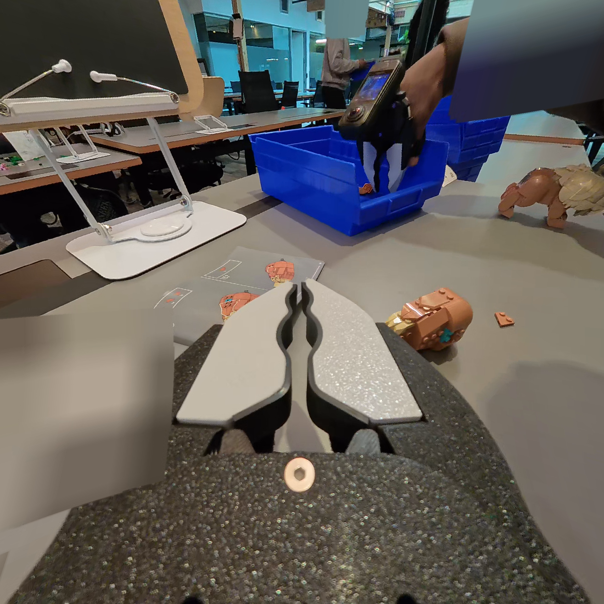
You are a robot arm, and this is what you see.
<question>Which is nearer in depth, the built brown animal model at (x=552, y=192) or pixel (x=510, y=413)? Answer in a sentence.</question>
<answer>Pixel (x=510, y=413) is the nearer one.</answer>
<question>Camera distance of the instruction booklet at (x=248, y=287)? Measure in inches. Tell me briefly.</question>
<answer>Somewhere near 10.5 inches.</answer>
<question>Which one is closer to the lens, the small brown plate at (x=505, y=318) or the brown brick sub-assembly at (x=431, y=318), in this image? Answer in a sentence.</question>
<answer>The brown brick sub-assembly is closest.</answer>
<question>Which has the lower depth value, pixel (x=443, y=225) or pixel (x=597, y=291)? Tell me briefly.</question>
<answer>pixel (x=597, y=291)</answer>
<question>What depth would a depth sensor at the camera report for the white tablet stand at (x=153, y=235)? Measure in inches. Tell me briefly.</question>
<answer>14.6 inches.</answer>
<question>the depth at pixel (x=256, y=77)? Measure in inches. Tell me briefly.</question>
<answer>Roughly 102.5 inches from the viewpoint.</answer>
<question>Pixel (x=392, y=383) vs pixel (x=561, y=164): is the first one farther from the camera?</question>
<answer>No.</answer>
